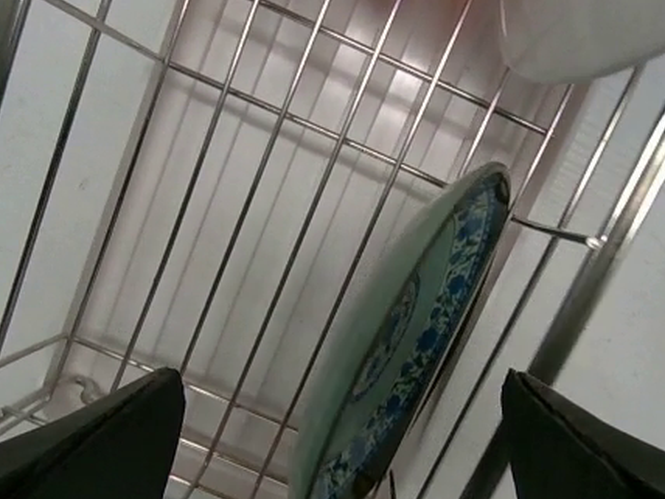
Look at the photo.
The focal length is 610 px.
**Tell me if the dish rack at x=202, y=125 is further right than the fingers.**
no

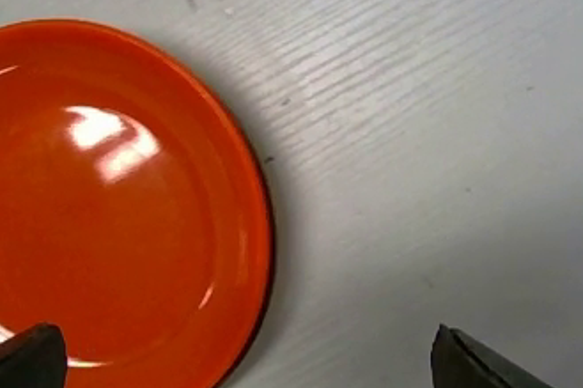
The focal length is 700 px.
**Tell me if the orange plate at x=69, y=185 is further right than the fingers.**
no

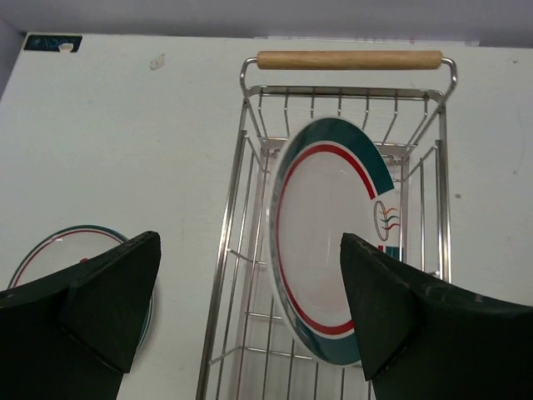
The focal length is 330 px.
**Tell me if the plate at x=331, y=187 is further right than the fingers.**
yes

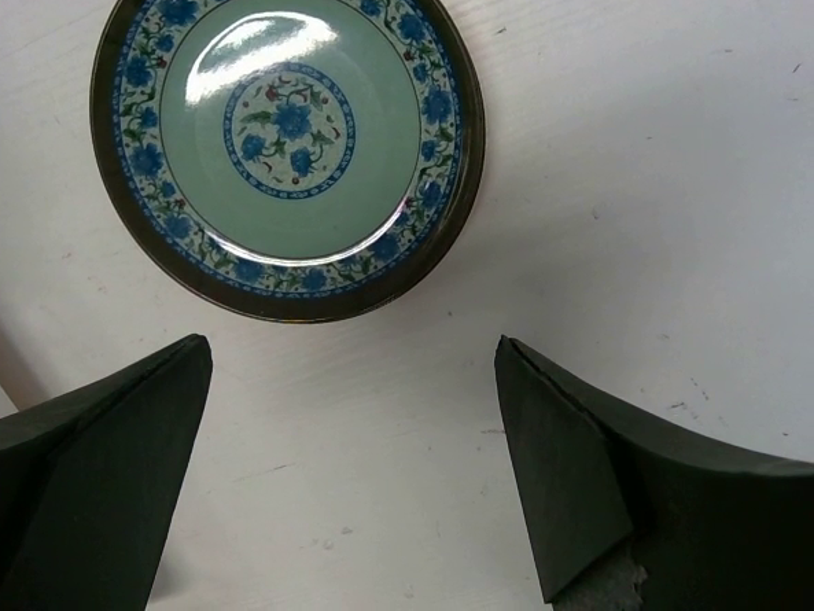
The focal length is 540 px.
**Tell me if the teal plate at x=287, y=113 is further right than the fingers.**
no

